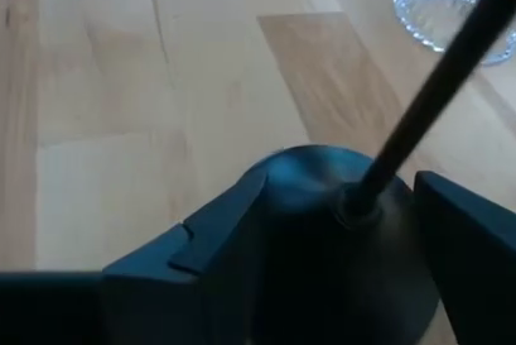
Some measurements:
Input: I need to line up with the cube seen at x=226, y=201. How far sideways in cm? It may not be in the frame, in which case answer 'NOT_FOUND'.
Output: NOT_FOUND
